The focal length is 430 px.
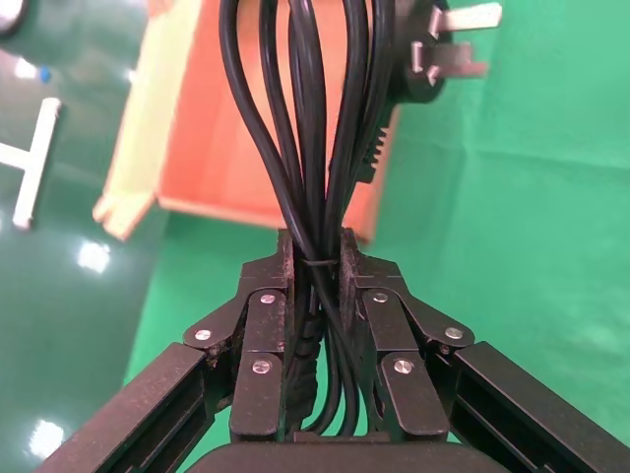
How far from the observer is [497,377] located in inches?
3.71

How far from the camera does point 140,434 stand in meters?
0.08

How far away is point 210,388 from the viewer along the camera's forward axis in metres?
0.10

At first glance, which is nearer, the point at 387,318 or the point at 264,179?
the point at 387,318

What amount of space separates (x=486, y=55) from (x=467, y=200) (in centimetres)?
10.9

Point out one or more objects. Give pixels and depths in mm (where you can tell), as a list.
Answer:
- box [208, 129]: 391 mm
- cable [315, 129]

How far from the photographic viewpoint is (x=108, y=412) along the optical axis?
0.08 metres

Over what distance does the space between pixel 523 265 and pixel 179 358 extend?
26.7 centimetres

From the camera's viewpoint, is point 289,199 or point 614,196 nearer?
point 289,199

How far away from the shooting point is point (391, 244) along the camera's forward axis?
1.097ft

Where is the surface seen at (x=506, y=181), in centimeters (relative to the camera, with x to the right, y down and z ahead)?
(13.4, -3.8, 30.9)

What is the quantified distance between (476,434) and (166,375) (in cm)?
7.1

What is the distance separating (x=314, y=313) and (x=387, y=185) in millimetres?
201

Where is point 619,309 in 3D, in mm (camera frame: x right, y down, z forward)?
(190, 46, 277)

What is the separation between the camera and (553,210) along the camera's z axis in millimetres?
296

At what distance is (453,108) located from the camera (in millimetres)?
329

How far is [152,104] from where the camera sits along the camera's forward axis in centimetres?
45.5

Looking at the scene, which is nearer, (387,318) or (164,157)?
(387,318)
